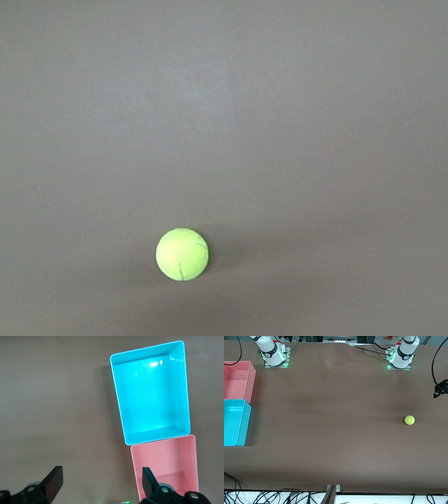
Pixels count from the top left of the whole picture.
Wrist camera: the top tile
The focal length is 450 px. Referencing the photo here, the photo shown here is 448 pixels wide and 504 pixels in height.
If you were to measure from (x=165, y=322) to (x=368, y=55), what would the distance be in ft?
1.474

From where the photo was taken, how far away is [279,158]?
598mm

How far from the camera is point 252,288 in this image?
0.600 m

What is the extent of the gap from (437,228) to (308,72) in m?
0.276

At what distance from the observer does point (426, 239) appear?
606 mm

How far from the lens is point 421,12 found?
60.1cm

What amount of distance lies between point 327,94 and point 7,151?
42.4 cm

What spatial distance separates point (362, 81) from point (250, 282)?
0.307 meters

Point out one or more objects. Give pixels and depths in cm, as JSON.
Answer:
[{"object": "ball", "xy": [182, 254], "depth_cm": 54.2}]

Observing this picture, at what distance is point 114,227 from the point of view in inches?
23.37

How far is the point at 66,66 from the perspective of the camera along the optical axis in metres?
0.588

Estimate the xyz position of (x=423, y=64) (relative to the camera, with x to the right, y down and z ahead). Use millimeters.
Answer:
(266, -137, 602)

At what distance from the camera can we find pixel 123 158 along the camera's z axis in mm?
592

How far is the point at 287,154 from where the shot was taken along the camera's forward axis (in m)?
0.599

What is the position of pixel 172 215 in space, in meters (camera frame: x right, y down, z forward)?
(-0.068, 0.063, 0.596)
